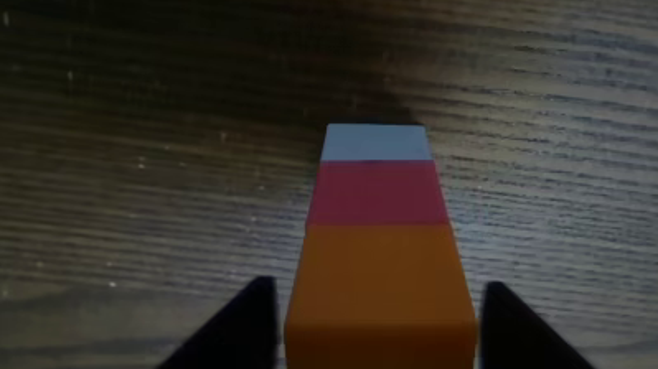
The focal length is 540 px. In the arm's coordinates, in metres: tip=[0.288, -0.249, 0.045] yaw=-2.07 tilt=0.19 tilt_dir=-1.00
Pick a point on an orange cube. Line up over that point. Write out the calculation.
Orange cube: at (380, 297)
Going straight down, the gripper lands at: (367, 184)
Gap right in the image ≈ 0.001 m
Gap up in the image ≈ 0.015 m, after correcting for the viewing angle (in raw pixels, the point is below the landing spot)
Image right, in the arm's axes = (cos(yaw), sin(yaw)) = (cos(-2.07), sin(-2.07)) = (-0.479, -0.878)
Image up, in the arm's axes = (-sin(yaw), cos(yaw)) = (0.878, -0.479)
Move = gap right × image right + gap up × image up = 0.001 × (-0.479, -0.878) + 0.015 × (0.878, -0.479) = (0.013, -0.008) m
New position = tip + move = (0.288, -0.249) + (0.013, -0.008) = (0.301, -0.257) m
Distance to move = √(0.013² + (-0.008)²) = 0.015 m
Already lined up (within 0.02 m)? 0.015 < 0.02, so yes
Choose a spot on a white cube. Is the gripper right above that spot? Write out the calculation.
White cube: at (378, 140)
Going straight down, the gripper lands at: (367, 184)
Gap right in the image ≈ 0.003 m
Gap up in the image ≈ 0.018 m
Image right, in the arm's axes = (cos(yaw), sin(yaw)) = (cos(-2.07), sin(-2.07)) = (-0.479, -0.878)
Image up, in the arm's axes = (-sin(yaw), cos(yaw)) = (0.878, -0.479)
Move = gap right × image right + gap up × image up = 0.003 × (-0.479, -0.878) + 0.018 × (0.878, -0.479) = (0.014, -0.011) m
New position = tip + move = (0.288, -0.249) + (0.014, -0.011) = (0.302, -0.260) m
Distance to move = √(0.014² + (-0.011)²) = 0.018 m
Lined up (within 0.02 m)? 0.018 < 0.02, so yes
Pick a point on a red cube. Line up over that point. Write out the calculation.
Red cube: at (378, 195)
Going straight down, the gripper lands at: (367, 184)
Gap right in the image ≈ 0.002 m
Gap up in the image ≈ 0.017 m, after correcting for the viewing angle (in raw pixels, the point is below the landing spot)
Image right, in the arm's axes = (cos(yaw), sin(yaw)) = (cos(-2.07), sin(-2.07)) = (-0.479, -0.878)
Image up, in the arm's axes = (-sin(yaw), cos(yaw)) = (0.878, -0.479)
Move = gap right × image right + gap up × image up = 0.002 × (-0.479, -0.878) + 0.017 × (0.878, -0.479) = (0.014, -0.010) m
New position = tip + move = (0.288, -0.249) + (0.014, -0.010) = (0.302, -0.259) m
Distance to move = √(0.014² + (-0.010)²) = 0.017 m
Already lined up (within 0.02 m)? 0.017 < 0.02, so yes
